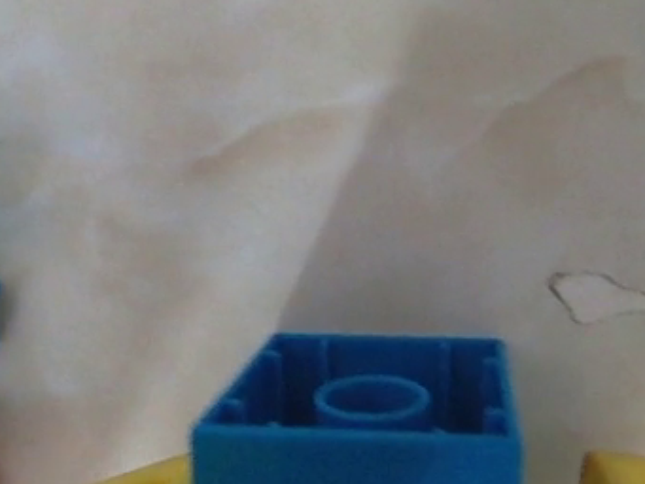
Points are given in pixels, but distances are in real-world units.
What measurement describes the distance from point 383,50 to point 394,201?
0.020 meters

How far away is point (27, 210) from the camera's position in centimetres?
10.8

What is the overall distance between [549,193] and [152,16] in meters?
0.057

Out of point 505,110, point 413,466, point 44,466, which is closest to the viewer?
point 413,466

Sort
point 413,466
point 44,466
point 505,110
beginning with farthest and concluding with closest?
point 44,466 > point 505,110 > point 413,466

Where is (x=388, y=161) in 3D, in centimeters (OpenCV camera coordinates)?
(0.9, -1.1, 9.7)

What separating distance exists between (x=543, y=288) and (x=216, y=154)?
4.7 cm

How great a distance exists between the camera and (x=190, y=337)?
107 millimetres

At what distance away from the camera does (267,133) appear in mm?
99

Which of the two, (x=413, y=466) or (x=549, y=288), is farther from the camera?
(x=549, y=288)

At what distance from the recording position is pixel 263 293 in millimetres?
103

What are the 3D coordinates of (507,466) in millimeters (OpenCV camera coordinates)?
(17, 21, 69)

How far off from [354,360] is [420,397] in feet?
0.046

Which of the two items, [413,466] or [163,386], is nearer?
[413,466]

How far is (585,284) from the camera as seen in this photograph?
0.312 ft

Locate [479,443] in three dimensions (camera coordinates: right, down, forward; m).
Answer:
(0.015, 0.019, 0.069)

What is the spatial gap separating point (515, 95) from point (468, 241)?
0.065 ft

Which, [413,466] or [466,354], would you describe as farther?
[466,354]

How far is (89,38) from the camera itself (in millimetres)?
102

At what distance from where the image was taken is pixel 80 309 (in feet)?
0.357

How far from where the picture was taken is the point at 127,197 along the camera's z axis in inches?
4.12

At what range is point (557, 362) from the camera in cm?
9.7

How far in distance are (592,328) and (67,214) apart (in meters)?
0.073
